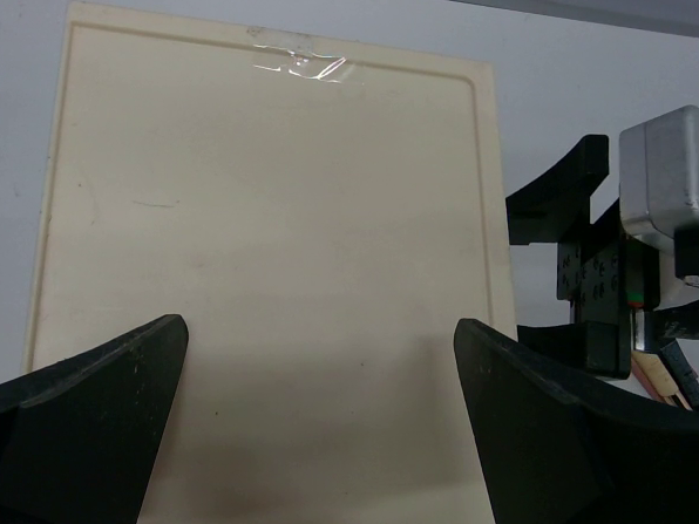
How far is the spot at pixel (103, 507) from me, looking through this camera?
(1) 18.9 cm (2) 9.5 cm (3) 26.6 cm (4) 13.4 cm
(2) 9.5 cm
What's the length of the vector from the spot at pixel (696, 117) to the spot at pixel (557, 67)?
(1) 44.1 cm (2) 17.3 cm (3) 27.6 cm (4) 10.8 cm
(1) 44.1 cm
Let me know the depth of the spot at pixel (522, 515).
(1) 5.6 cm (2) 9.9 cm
(2) 9.9 cm
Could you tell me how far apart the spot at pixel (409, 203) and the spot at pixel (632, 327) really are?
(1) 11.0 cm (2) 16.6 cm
(1) 11.0 cm
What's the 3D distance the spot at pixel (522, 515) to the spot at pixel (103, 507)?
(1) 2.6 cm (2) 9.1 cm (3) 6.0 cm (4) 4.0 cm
(2) 9.1 cm
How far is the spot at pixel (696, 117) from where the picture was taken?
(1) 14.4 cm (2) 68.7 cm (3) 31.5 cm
(1) 14.4 cm
